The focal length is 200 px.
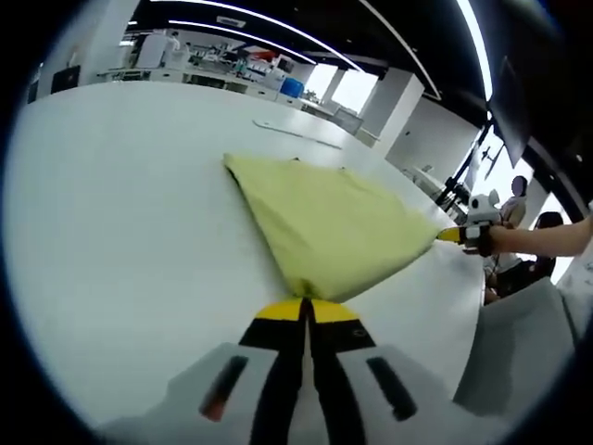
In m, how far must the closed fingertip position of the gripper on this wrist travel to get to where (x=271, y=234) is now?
0.055

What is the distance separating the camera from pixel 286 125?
538 mm

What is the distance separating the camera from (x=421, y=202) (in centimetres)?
55.9

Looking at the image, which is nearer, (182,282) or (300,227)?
(182,282)

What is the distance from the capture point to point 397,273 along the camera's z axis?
0.201 m

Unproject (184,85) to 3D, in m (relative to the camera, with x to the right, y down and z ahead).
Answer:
(-0.537, -0.587, 0.601)

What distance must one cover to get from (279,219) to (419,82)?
527.9 centimetres

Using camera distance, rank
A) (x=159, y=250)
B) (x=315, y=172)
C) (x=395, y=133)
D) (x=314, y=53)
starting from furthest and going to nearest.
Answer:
(x=314, y=53)
(x=395, y=133)
(x=315, y=172)
(x=159, y=250)

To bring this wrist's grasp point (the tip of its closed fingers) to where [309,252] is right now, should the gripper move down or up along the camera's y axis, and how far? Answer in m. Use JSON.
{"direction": "up", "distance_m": 0.021}

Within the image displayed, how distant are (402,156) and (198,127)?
5.458 meters

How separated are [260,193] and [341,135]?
2.608 feet

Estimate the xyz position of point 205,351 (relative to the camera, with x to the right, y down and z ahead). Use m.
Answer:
(-0.052, 0.071, 0.075)

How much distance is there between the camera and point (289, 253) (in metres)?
0.149

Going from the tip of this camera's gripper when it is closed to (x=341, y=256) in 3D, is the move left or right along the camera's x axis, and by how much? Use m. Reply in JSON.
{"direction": "right", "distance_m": 0.036}

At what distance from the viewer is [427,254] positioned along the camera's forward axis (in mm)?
279

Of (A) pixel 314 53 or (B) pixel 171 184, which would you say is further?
(A) pixel 314 53

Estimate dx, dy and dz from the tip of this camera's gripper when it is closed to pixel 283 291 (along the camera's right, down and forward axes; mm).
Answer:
(-12, 1, 4)

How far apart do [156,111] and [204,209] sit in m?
0.331

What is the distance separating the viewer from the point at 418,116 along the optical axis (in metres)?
4.185

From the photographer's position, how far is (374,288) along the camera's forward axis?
6.60 inches

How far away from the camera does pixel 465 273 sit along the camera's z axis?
304 mm

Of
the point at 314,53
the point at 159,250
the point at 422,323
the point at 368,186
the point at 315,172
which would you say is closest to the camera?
the point at 159,250

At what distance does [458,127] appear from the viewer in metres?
3.414

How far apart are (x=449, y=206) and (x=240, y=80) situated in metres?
2.948

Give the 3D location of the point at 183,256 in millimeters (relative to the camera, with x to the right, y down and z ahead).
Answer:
(-82, 27, 112)

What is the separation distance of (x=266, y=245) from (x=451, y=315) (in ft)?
0.822

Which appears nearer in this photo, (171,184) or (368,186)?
(171,184)
